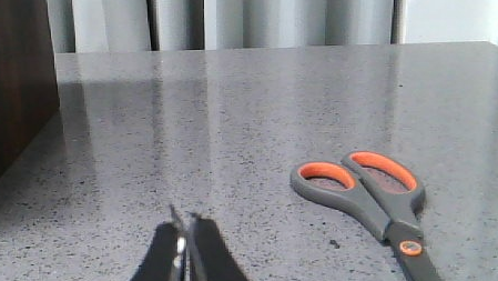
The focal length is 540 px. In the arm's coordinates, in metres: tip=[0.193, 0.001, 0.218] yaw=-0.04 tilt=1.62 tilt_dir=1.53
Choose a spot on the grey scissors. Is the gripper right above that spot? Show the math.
Grey scissors: at (384, 204)
Going straight down, the gripper lands: below the picture
Gap right in the picture ≈ 0.113 m
Gap up in the picture ≈ 0.186 m
Picture right, in the arm's axes = (cos(yaw), sin(yaw)) = (cos(-0.04), sin(-0.04)) = (0.999, -0.040)
Picture up, in the arm's axes = (-sin(yaw), cos(yaw)) = (0.040, 0.999)
Move = gap right × picture right + gap up × picture up = 0.113 × (0.999, -0.040) + 0.186 × (0.040, 0.999) = (0.120, 0.181) m
Goal = tip + move = (0.193, 0.001) + (0.120, 0.181) = (0.313, 0.182) m
Distance to move = √(0.120² + 0.181²) = 0.217 m
Lined up (within 0.02 m)? 0.217 ≥ 0.02, so no
